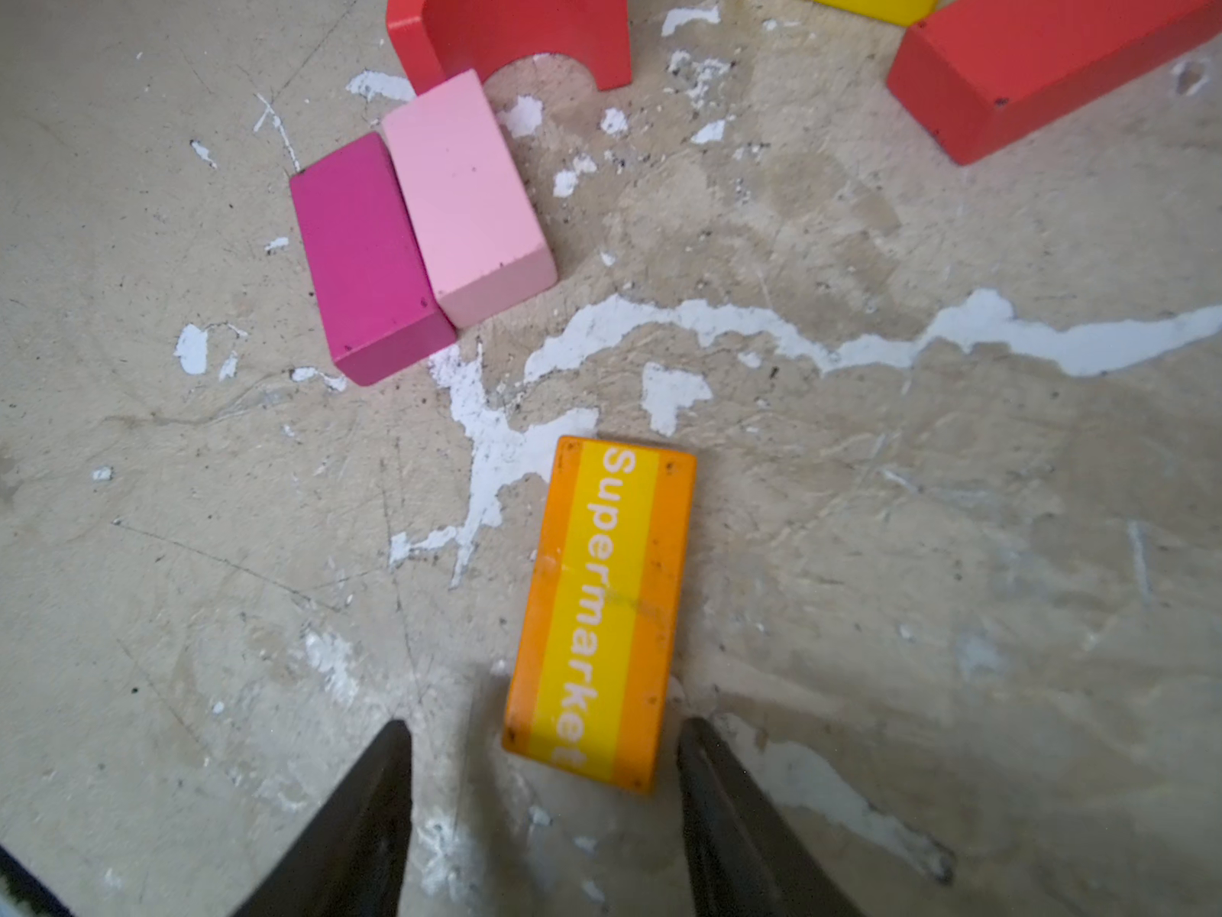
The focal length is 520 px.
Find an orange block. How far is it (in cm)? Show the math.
Location: (602, 613)
Edge pixels: (528, 601), (676, 624)
Apparent span = √((676 − 528)² + (624 − 601)²) = 150 px
Real span ≈ 2.8 cm
Depth = focal length × real span ÷ apparent span = 520 × 2.8 ÷ 150 = 9.7 cm
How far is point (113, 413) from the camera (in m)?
0.157
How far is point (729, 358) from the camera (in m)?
0.119
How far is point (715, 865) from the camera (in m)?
0.082
